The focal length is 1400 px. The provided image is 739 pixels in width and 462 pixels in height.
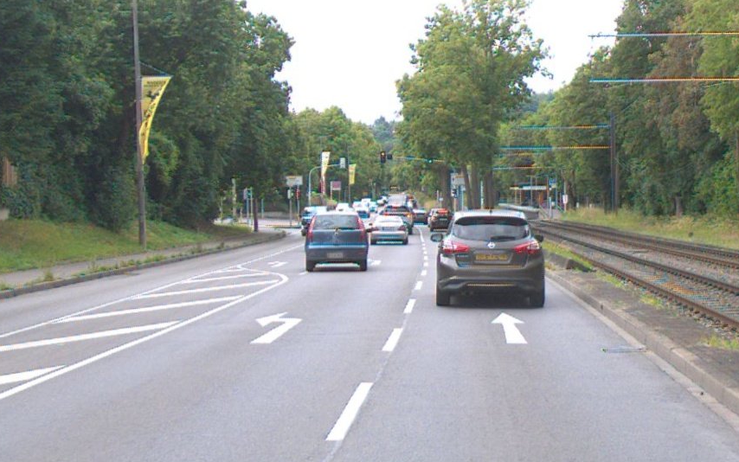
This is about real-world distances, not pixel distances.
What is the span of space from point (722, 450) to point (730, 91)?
52.7 metres

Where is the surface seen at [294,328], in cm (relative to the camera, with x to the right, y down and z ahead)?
(-97, 122, 1867)

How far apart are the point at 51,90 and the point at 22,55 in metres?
1.35

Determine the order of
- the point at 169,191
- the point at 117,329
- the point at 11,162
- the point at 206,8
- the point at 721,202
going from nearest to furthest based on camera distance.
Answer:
the point at 117,329 < the point at 11,162 < the point at 206,8 < the point at 721,202 < the point at 169,191

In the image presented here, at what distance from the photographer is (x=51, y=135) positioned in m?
47.2

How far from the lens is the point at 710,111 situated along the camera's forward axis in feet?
214

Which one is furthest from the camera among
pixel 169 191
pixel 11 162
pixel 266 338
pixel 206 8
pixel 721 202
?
pixel 169 191

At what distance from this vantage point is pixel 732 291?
27.2 meters

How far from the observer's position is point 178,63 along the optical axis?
6222cm

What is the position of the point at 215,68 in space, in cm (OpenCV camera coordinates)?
(-652, -658, 6043)

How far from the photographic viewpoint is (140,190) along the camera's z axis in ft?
233

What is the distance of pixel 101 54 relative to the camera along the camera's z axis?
2340 inches

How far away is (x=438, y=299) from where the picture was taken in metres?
24.1

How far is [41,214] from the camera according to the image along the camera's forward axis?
5589cm

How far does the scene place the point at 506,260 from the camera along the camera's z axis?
70.8 ft

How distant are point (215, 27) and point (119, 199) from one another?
8.15m

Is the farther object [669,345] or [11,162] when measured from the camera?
[11,162]

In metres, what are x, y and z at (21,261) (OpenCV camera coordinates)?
(-9.69, 0.82, 40.36)

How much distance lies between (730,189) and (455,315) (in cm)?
4684

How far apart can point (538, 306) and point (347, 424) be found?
479 inches

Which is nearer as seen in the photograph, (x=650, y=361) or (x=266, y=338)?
(x=650, y=361)

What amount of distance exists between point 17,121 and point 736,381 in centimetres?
3517

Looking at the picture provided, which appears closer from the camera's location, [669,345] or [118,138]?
[669,345]
